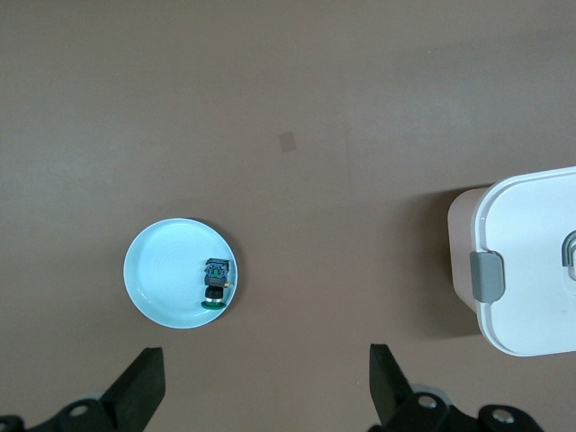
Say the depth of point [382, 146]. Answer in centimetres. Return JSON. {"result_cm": 56.4}
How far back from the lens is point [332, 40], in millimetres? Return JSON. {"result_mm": 542}
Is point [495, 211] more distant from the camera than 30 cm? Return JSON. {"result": true}
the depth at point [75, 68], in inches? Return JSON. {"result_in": 21.4}
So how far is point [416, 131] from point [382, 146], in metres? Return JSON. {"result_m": 0.058}
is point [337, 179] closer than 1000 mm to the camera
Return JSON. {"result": true}
